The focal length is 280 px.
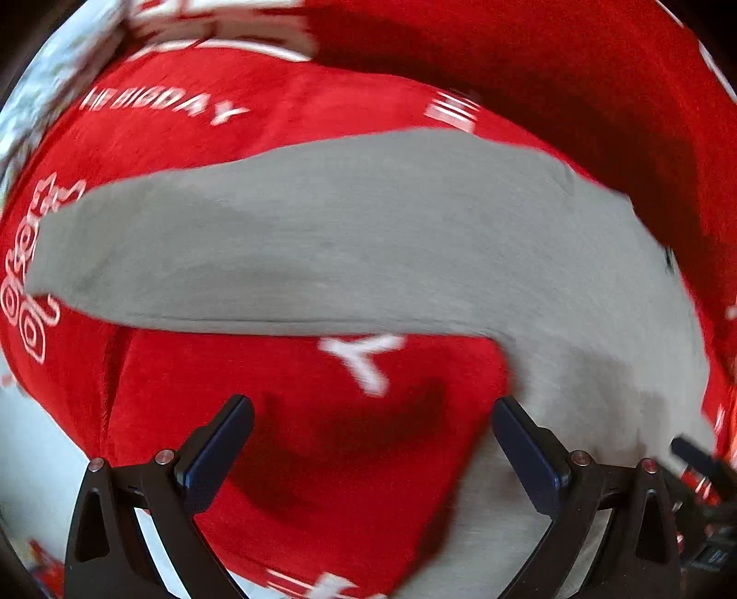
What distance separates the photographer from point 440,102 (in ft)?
0.669

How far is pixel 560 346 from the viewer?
144 mm

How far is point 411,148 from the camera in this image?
169 mm

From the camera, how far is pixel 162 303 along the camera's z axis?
0.469 ft

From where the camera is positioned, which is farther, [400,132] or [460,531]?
[400,132]

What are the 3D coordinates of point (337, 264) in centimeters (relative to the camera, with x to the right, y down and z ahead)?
(-1.8, -2.7, 15.1)

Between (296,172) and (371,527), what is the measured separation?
219mm

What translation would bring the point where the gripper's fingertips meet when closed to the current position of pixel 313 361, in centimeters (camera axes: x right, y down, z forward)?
(-2.9, -1.1, 1.0)

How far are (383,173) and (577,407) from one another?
0.647 ft

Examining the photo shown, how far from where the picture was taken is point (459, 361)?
14.7 cm

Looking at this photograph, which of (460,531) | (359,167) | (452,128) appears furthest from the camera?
(452,128)

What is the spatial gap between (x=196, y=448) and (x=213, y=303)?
0.308 feet

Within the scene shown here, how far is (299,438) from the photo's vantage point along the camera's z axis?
133 mm

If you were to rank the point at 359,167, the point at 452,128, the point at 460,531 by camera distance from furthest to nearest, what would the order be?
1. the point at 452,128
2. the point at 359,167
3. the point at 460,531

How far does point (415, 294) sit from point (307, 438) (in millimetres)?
95

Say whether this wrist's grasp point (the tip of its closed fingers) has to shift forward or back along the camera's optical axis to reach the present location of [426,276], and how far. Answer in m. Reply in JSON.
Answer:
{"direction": "forward", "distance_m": 0.024}

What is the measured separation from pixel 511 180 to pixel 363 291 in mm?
135

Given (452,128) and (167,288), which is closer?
(167,288)

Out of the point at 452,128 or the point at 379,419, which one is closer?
the point at 379,419

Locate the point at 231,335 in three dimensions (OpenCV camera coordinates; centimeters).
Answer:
(-7.7, 1.2, 14.3)

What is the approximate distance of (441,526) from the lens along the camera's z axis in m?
0.126

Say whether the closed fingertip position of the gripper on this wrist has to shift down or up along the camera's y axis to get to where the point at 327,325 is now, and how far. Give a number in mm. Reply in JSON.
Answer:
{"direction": "up", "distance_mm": 29}

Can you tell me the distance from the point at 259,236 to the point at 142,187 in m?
0.129

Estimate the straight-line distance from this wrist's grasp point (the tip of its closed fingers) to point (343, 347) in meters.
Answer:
0.026

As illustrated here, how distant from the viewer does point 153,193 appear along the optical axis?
0.152 metres

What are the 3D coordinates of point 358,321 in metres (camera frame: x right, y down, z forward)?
(-0.006, 0.004, 0.146)

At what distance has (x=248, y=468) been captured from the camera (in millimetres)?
129
